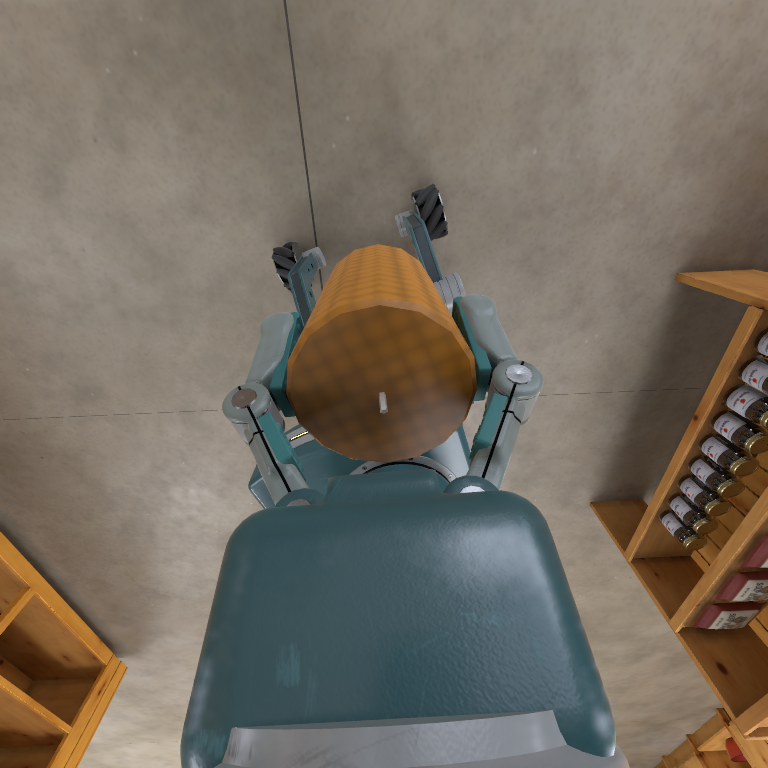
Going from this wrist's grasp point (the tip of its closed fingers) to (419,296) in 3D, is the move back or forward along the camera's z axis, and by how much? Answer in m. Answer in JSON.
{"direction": "back", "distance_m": 0.027}

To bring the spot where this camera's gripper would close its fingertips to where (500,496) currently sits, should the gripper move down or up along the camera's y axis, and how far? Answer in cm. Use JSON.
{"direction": "down", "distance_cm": 3.7}

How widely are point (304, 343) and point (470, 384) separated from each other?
0.046 meters

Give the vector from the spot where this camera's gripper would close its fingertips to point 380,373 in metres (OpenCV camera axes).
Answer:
(0.001, 0.015, -0.026)

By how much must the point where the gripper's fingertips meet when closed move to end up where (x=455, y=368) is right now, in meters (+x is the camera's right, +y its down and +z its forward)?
(0.021, 0.013, -0.026)

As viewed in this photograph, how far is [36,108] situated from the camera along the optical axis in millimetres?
902

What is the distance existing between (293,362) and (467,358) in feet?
0.151

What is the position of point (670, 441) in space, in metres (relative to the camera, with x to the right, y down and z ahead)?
(1.260, 0.253, 1.521)

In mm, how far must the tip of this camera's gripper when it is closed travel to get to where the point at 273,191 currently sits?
1090

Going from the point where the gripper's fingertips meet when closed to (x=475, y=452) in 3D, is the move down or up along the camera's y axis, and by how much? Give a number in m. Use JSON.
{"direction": "down", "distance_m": 0.034}

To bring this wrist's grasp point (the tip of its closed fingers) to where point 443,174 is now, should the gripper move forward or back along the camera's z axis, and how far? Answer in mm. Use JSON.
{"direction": "forward", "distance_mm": 877}

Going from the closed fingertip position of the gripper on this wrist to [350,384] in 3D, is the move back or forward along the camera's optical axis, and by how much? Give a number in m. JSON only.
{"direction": "back", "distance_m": 0.024}

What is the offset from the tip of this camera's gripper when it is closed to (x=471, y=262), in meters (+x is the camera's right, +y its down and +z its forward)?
(0.285, -0.376, 1.002)

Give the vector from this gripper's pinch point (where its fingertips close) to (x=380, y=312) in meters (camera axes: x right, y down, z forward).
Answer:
(0.001, 0.000, -0.034)

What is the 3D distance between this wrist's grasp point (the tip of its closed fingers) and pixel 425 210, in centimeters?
92.4

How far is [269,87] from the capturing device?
2.922 feet

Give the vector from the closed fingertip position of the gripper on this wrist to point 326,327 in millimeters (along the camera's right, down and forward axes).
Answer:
(-12, 3, -33)

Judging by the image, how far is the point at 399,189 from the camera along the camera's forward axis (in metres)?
1.012

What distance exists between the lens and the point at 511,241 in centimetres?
109.1

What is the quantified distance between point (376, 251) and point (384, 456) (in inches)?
3.24
